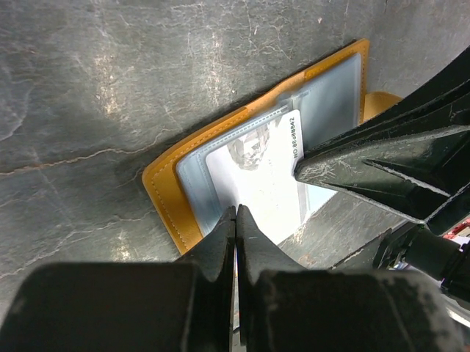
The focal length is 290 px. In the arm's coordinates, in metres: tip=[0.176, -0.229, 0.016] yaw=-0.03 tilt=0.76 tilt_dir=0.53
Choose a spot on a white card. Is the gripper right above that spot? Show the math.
White card: at (250, 169)
Where the gripper would land: (221, 204)
Gap right in the image ≈ 0.011 m
Gap up in the image ≈ 0.022 m
Image right, in the arm's axes = (cos(yaw), sin(yaw)) = (cos(-0.03), sin(-0.03)) = (1.000, -0.030)
Image up, in the arm's axes = (-sin(yaw), cos(yaw)) = (0.030, 1.000)
Move = gap right × image right + gap up × image up = 0.011 × (1.000, -0.030) + 0.022 × (0.030, 1.000) = (0.012, 0.022) m
New position = tip + move = (0.176, -0.229) + (0.012, 0.022) = (0.188, -0.207) m
Length of the move = √(0.012² + 0.022²) = 0.025 m
Lined up (within 0.02 m)? 0.025 ≥ 0.02, so no
